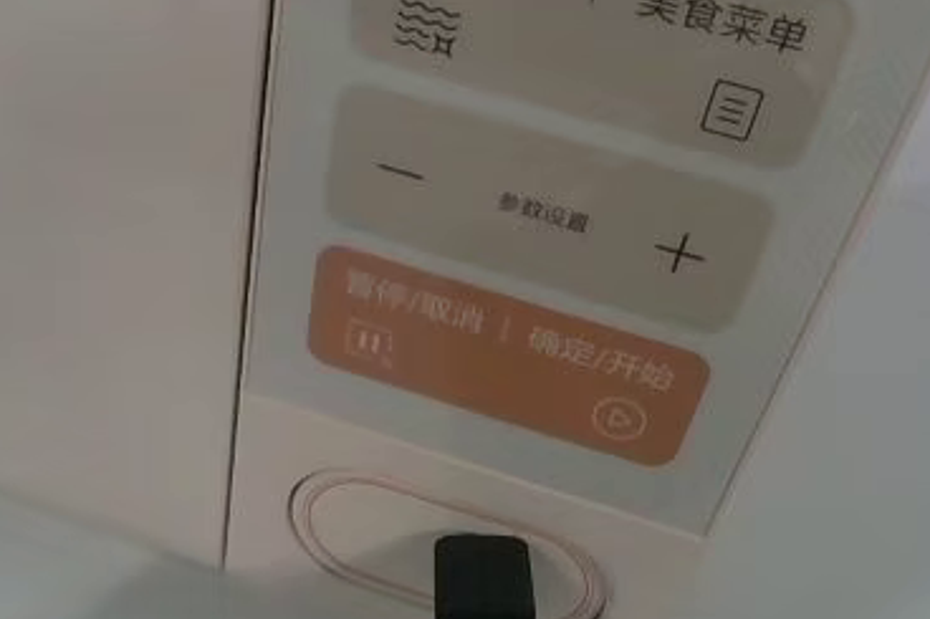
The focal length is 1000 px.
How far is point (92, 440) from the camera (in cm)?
18.5
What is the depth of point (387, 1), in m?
0.123
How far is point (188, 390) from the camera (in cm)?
16.9
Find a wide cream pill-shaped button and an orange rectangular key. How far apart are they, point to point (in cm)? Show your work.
Wide cream pill-shaped button: at (382, 526), depth ~ 17.2 cm
Orange rectangular key: at (501, 387), depth ~ 14.9 cm
Offset across the image ~ 3.4 cm
Depth offset = 17.2 - 14.9 = 2.3 cm
Straight-line distance = sqrt(offset across the image**2 + depth offset**2) = sqrt(3.4**2 + 2.3**2) = 4.1 cm
